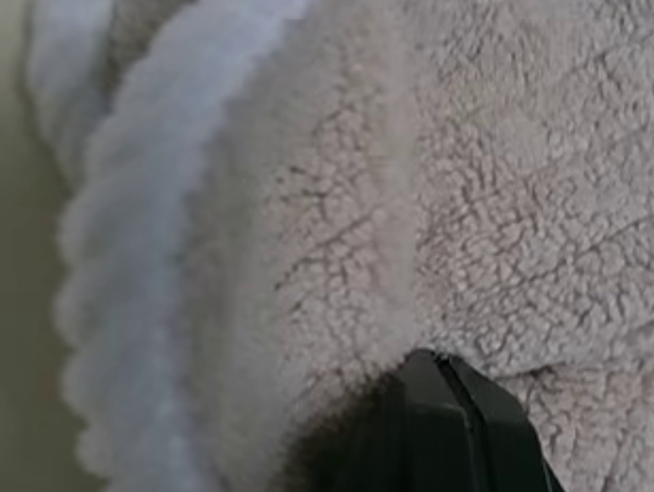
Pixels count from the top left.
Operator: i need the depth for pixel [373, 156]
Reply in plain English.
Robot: The depth is 4.8 inches.
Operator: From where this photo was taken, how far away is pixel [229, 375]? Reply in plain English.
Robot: It's roughly 4.5 inches from the lens.
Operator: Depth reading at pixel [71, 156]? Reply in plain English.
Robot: Roughly 4.8 inches from the viewpoint.
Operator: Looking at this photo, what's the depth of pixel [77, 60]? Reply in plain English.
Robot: 4.7 inches.
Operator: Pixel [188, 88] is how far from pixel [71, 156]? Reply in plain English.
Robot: Just about 0.8 inches.
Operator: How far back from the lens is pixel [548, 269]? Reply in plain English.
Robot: Depth: 5.1 inches.
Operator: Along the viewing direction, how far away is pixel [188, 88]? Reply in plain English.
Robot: That's 4.6 inches.
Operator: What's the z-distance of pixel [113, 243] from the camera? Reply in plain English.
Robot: Maybe 4.5 inches.
